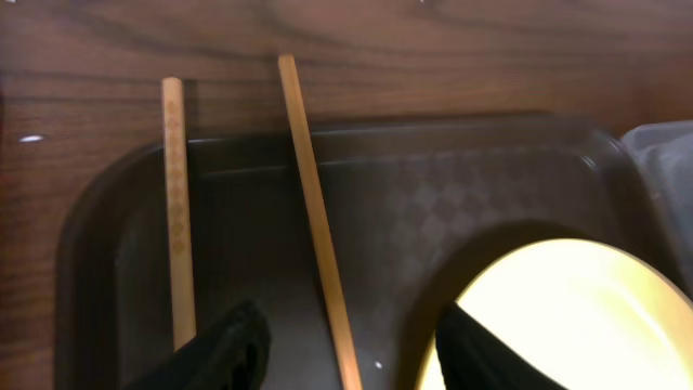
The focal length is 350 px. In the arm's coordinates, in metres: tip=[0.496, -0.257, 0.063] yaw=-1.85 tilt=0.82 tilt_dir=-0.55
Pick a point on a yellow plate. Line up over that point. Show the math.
Yellow plate: pixel (588, 313)
Where the gripper would land: (307, 317)
Offset right in the picture ≈ 0.148 m
Offset up in the picture ≈ 0.002 m
Picture right, in the arm's axes = (cos(yaw), sin(yaw)) = (cos(-1.85), sin(-1.85)) = (-0.276, -0.961)
Picture up, in the arm's axes = (-sin(yaw), cos(yaw)) = (0.961, -0.276)
Move = offset right * picture right + offset up * picture up = 0.148 * (-0.276, -0.961) + 0.002 * (0.961, -0.276) = (-0.039, -0.143) m
Goal = tip + move = (0.496, -0.257) + (-0.039, -0.143) = (0.457, -0.400) m
Distance to move = sqrt((-0.039)^2 + (-0.143)^2) = 0.148 m
Lined up to begin with (within 0.02 m)? 0.148 >= 0.02, so no
